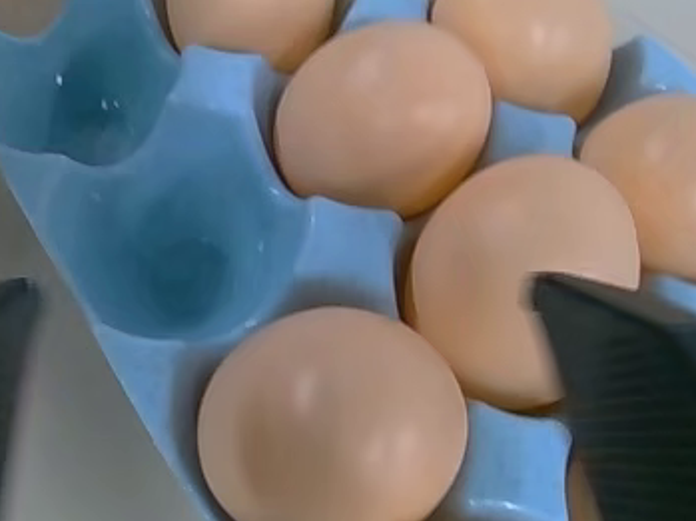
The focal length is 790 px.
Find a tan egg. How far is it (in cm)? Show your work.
Pixel: (334, 426)
Opposite edges: (212, 490), (450, 372)
Size in pixels = √((450 − 212)² + (490 − 372)²) = 266 px
Physical size ≈ 4.3 cm
Distance = focal length × physical size / size in pixels = 790 × 4.3 / 266 = 12.8 cm
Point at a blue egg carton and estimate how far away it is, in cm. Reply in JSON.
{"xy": [138, 176], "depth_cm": 16.9}
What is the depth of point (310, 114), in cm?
15.8
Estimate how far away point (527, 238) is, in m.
0.135
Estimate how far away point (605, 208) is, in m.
0.138
